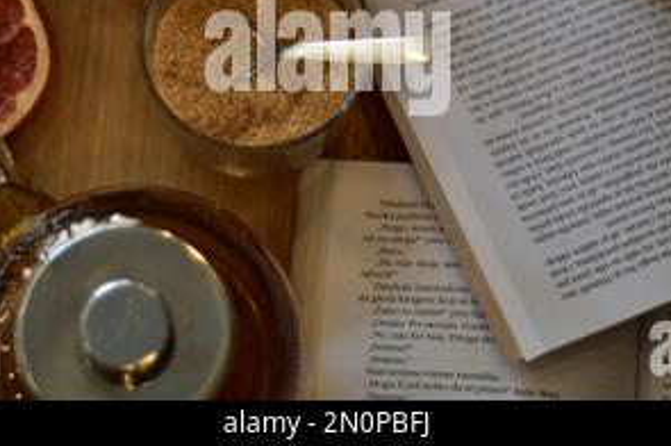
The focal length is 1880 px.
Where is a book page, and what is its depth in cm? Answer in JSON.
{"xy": [565, 89], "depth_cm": 72.5}
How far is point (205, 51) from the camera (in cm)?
71.3
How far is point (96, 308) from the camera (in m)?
0.599
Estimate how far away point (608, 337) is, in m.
0.719
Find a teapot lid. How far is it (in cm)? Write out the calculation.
Location: (123, 317)
Edges: (19, 312), (233, 324)
Apparent size = √((233 − 19)² + (324 − 312)²) = 214 px
Actual size ≈ 6.9 cm
Distance from the camera = focal length × actual size ÷ apparent size = 1880 × 6.9 ÷ 214 = 60.6 cm
